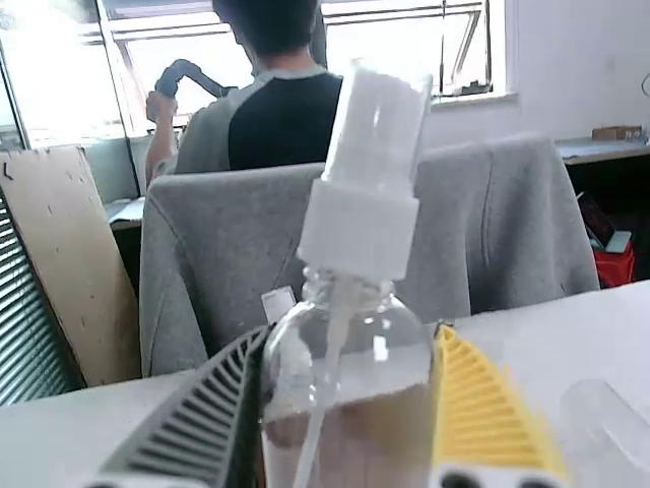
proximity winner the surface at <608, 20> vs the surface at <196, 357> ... surface at <196, 357>
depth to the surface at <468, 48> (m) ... 2.41
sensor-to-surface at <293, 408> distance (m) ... 0.10
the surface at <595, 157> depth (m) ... 1.85
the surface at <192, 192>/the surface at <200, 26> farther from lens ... surface at <200, 26>
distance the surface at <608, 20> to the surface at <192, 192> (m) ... 2.64
